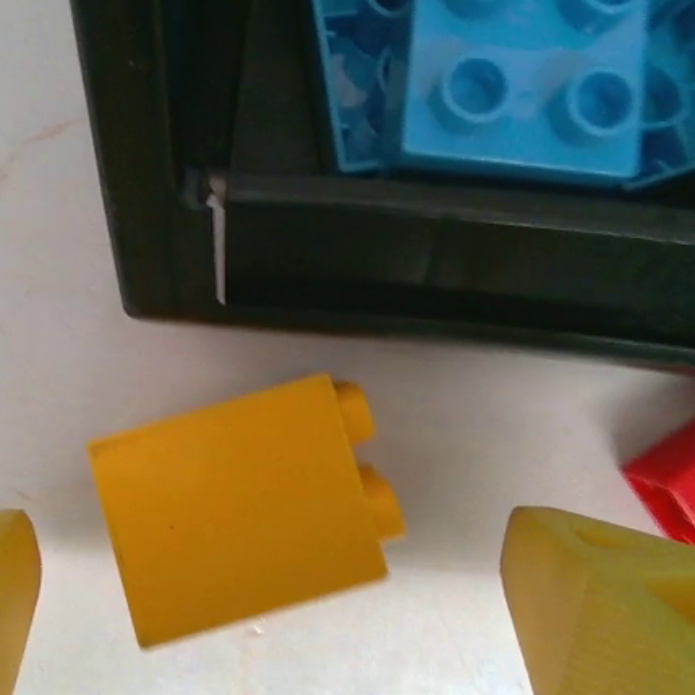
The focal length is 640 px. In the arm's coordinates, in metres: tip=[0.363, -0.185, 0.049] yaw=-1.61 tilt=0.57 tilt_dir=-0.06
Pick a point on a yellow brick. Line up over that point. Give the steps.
Yellow brick: at (242, 507)
Spot straight below the gripper: (269, 542)
Error right in the picture ≈ -0.004 m
Error up in the picture ≈ 0.005 m
Picture right, in the arm's axes = (cos(yaw), sin(yaw)) = (cos(-1.61), sin(-1.61)) = (-0.039, -0.999)
Picture up, in the arm's axes = (-sin(yaw), cos(yaw)) = (0.999, -0.039)
Move = error right × picture right + error up × picture up = -0.004 × (-0.039, -0.999) + 0.005 × (0.999, -0.039) = (0.005, 0.004) m
New position = tip + move = (0.363, -0.185) + (0.005, 0.004) = (0.368, -0.181) m
Distance to move = √(0.005² + 0.004²) = 0.006 m
Lined up before moving (within 0.02 m)? 0.006 < 0.02, so yes
